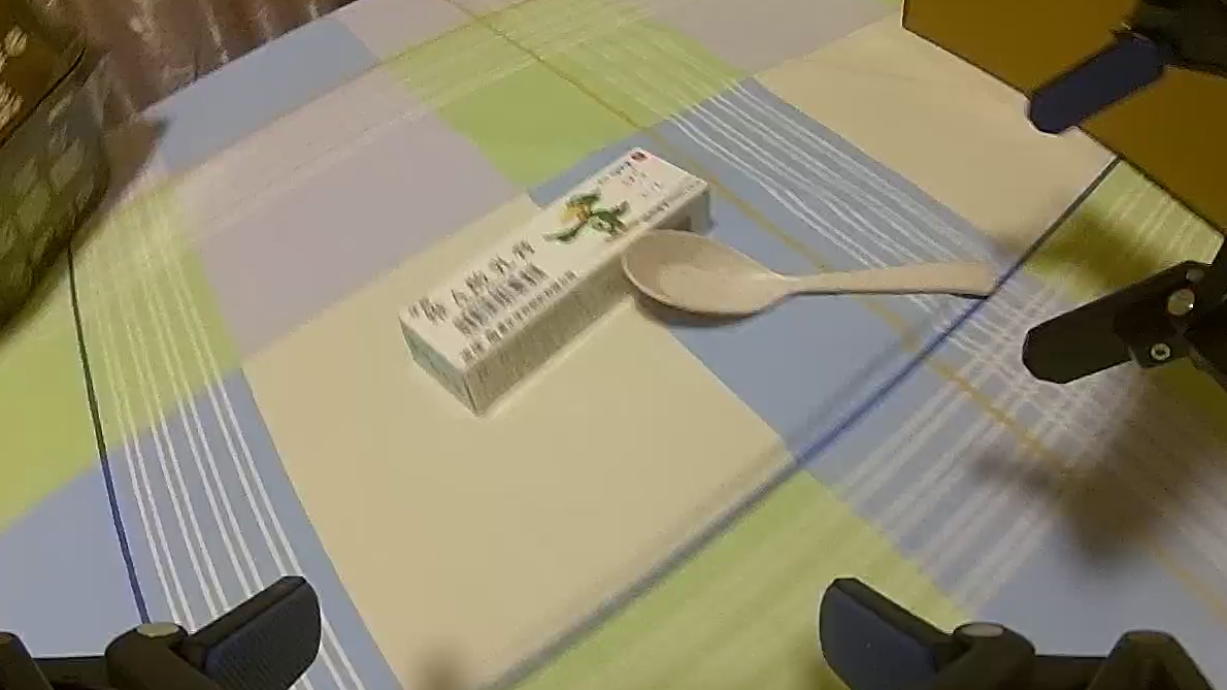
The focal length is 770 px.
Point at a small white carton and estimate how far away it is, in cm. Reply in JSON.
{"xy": [515, 306], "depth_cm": 26.1}
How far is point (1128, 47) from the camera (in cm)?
17.0
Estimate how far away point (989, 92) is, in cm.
35.7
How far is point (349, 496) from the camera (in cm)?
25.4
